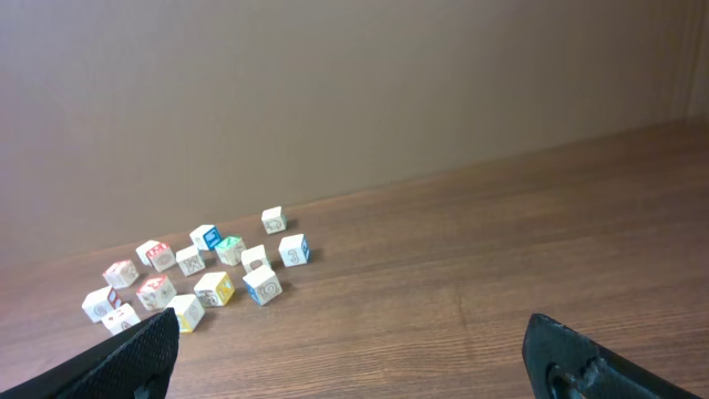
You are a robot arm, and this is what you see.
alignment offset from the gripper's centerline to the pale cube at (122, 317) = left by 262 mm, down by 221 mm
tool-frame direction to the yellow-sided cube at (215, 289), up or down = down
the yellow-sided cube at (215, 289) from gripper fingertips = 367 mm
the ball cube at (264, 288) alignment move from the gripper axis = left by 100 mm, down by 191 mm
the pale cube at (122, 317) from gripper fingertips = 418 mm
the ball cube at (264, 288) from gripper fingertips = 334 mm
